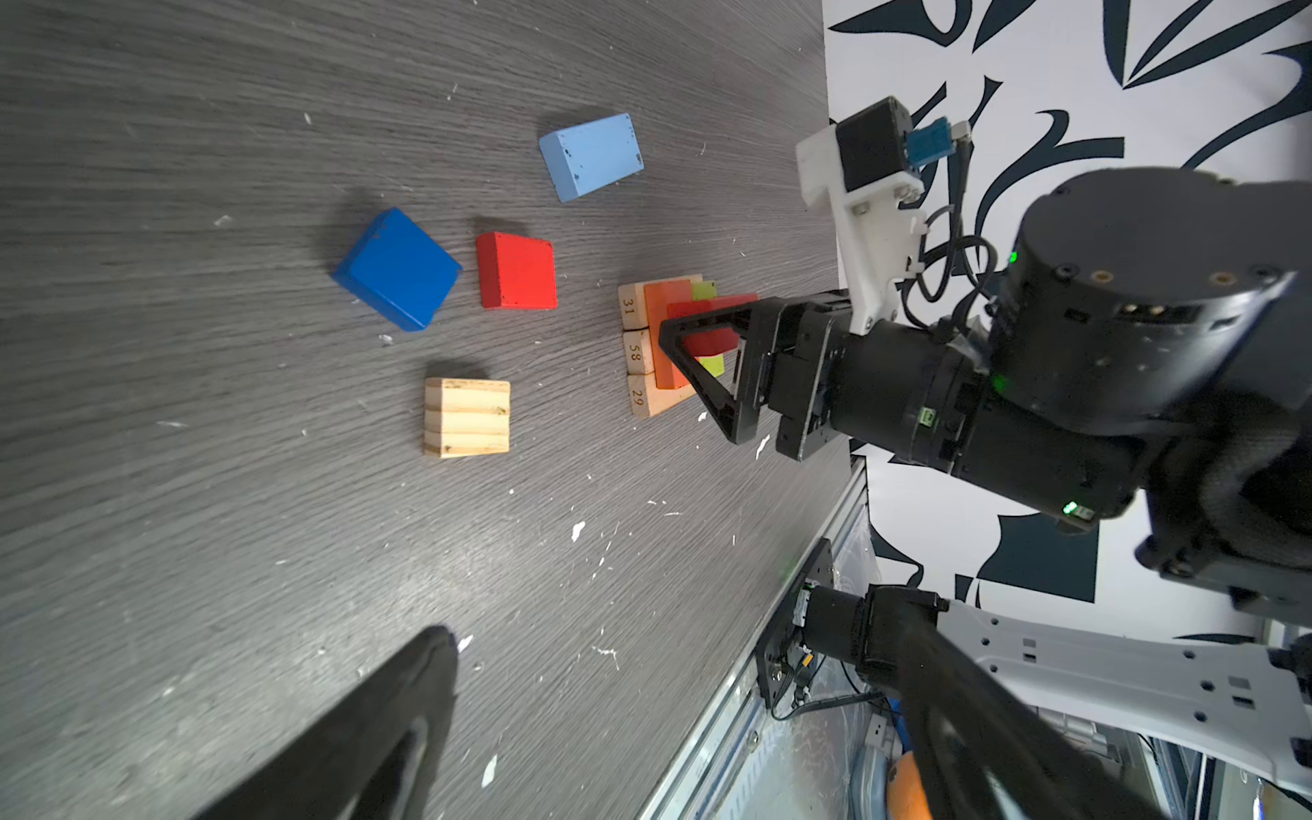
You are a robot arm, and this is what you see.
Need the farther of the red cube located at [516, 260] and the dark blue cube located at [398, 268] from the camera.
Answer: The red cube is the more distant one.
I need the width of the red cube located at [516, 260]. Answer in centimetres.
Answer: I'd estimate 3.2 centimetres.
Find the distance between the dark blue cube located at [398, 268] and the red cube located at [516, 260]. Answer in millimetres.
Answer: Approximately 50 millimetres.
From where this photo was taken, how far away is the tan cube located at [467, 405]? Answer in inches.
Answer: Somewhere near 7.2 inches.
